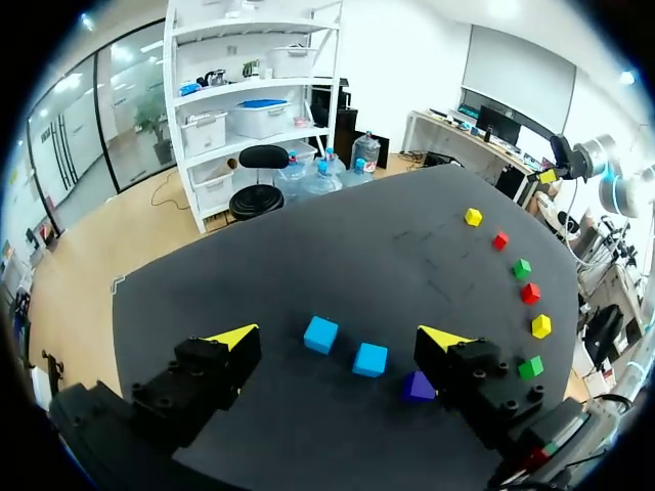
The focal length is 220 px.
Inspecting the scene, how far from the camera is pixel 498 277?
34.3 cm

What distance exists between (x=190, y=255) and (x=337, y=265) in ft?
0.835

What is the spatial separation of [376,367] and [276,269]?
199mm

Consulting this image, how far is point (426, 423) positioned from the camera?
0.567 feet

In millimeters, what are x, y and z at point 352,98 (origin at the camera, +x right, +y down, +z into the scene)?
(160, -1639, 1914)

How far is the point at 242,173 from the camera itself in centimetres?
130.5

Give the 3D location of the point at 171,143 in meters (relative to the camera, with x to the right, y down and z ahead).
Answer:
(-2.264, -1.448, 2.008)

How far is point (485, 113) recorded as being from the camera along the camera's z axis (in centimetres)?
184.8

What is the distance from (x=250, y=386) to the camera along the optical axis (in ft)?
0.630

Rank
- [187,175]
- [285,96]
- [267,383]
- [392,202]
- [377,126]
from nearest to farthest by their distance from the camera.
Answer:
[267,383]
[392,202]
[187,175]
[285,96]
[377,126]

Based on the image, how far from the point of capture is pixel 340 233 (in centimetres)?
38.4

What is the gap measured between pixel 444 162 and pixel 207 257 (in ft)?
9.659

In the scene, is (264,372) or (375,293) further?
(375,293)

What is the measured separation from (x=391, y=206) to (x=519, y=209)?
0.583 metres

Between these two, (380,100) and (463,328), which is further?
(380,100)

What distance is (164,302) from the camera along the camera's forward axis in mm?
240

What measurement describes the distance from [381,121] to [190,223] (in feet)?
7.764

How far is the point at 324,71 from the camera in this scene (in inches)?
61.59

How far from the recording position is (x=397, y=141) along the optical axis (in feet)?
8.636

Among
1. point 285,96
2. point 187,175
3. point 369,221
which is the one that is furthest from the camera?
point 285,96

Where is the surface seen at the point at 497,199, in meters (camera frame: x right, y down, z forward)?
(0.575, -0.180, 0.603)

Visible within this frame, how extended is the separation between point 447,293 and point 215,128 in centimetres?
140.2
